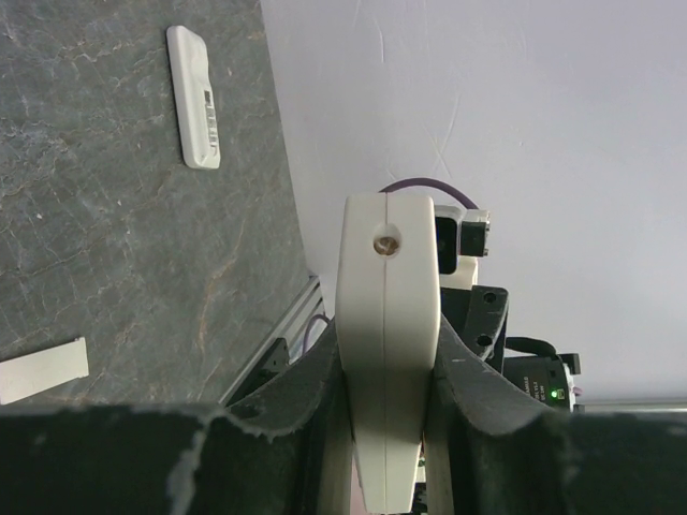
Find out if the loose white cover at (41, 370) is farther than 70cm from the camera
No
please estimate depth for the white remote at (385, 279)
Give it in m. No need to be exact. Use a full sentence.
From the viewpoint of this photo, the white remote at (385, 279) is 0.09m away.
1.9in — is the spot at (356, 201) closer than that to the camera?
No
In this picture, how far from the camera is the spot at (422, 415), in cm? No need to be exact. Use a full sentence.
The spot at (422, 415) sits 11cm from the camera.
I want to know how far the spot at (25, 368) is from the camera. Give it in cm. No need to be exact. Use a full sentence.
The spot at (25, 368) appears at a camera distance of 29cm.
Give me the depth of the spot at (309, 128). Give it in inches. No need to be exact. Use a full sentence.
In camera coordinates, the spot at (309, 128) has a depth of 30in.
